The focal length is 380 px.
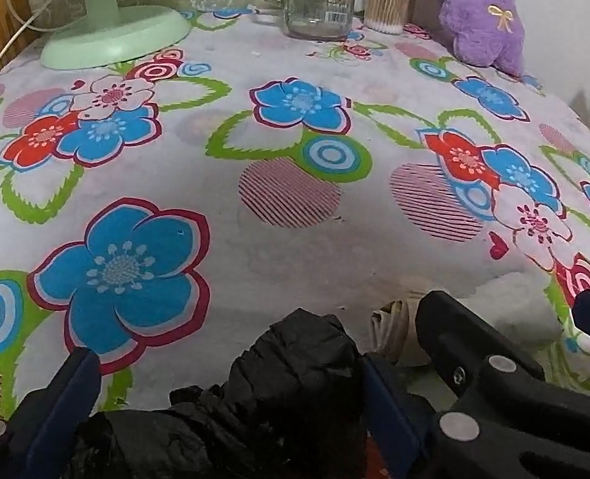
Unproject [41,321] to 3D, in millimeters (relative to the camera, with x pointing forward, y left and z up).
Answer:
(131, 106, -35)

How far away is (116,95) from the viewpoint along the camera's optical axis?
0.260 m

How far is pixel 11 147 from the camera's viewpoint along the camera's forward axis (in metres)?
0.208

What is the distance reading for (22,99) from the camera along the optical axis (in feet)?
0.842

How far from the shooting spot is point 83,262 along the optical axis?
15.4cm

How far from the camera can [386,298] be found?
161 mm

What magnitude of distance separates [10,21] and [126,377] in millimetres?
511

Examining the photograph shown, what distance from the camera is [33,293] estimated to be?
13.8 centimetres

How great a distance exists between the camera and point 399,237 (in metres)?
0.186

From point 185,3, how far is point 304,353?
0.503 metres

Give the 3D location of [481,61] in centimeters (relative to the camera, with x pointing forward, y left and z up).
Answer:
(39.0, -24.1, 21.7)

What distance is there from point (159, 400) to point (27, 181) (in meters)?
0.163

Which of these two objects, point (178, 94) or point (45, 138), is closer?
point (45, 138)

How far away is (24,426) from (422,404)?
0.282 ft

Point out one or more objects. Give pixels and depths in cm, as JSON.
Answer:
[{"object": "black bag", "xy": [220, 456], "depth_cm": 8.5}]

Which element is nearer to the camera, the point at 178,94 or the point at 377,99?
the point at 178,94

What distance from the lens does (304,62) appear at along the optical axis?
0.321 metres

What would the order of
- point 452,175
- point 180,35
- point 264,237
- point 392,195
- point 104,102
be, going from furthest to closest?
point 180,35 > point 104,102 > point 452,175 > point 392,195 > point 264,237
